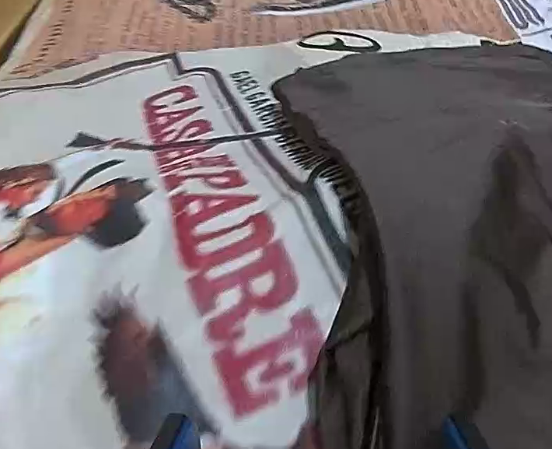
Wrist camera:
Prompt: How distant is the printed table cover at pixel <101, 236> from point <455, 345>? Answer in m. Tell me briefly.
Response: Roughly 0.146 m.

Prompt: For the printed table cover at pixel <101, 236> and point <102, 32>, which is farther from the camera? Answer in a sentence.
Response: That would be point <102, 32>.

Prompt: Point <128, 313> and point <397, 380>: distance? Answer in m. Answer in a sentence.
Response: It comes to 0.100 m.

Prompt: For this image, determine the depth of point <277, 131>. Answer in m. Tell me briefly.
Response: Approximately 0.270 m.

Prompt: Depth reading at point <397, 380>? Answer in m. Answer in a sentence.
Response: It's about 0.134 m away.

